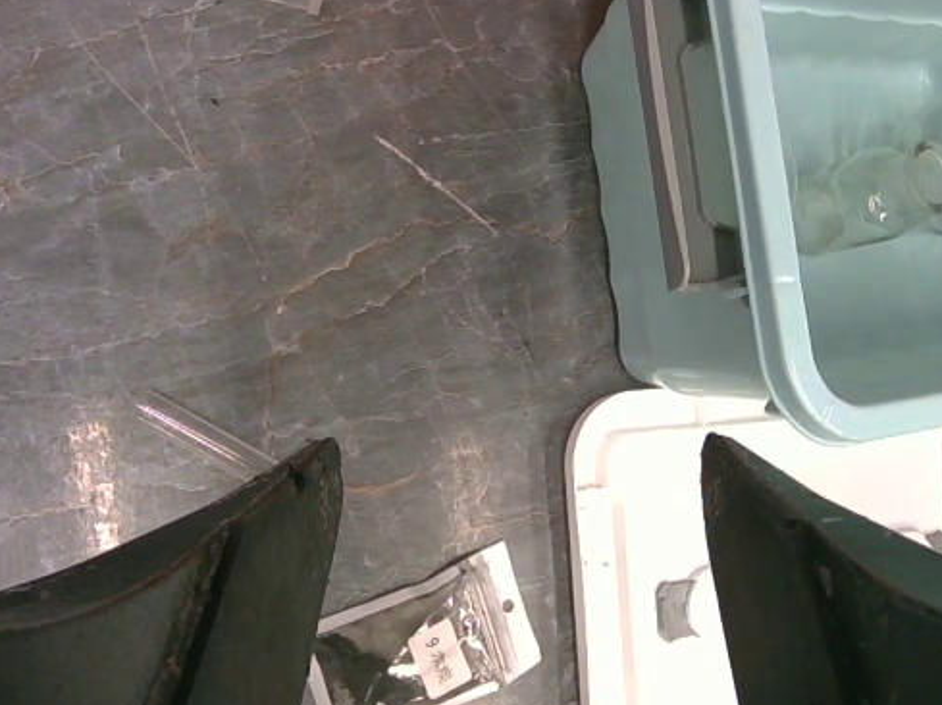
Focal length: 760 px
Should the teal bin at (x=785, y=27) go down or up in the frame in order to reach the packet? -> Down
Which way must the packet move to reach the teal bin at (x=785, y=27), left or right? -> Right
